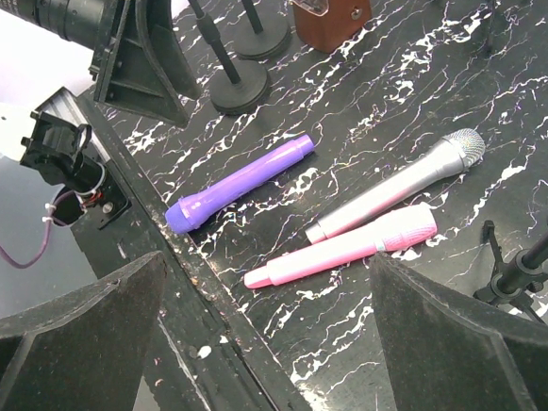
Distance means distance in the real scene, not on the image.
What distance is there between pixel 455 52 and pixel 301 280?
0.399 metres

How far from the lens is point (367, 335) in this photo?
0.412m

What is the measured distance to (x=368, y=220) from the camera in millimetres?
459

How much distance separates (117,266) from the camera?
56.3 cm

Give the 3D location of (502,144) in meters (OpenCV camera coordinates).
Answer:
(0.283, -0.075, 0.460)

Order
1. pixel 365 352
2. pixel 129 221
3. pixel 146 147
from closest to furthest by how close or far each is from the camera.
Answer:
pixel 365 352 → pixel 129 221 → pixel 146 147

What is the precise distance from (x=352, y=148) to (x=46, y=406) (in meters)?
0.495

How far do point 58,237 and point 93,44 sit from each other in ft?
1.347

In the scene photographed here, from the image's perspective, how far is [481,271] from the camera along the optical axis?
40.4 cm

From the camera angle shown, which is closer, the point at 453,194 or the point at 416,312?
the point at 416,312

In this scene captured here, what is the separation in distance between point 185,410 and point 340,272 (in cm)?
25.1

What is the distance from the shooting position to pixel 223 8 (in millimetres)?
765

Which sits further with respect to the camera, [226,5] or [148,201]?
[226,5]

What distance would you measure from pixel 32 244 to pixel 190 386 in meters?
0.410

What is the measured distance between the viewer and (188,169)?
1.983ft

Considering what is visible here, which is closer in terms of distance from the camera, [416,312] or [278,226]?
[416,312]

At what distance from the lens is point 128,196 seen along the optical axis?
2.045ft

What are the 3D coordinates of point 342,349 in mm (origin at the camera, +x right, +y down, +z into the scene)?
(77, 162, 414)

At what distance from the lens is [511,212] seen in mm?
421

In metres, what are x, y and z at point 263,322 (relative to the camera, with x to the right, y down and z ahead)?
(-0.013, 0.145, 0.455)

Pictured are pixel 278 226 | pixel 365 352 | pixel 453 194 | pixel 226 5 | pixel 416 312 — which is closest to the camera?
pixel 416 312

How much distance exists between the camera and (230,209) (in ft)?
1.784

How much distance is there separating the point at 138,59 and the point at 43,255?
458 millimetres
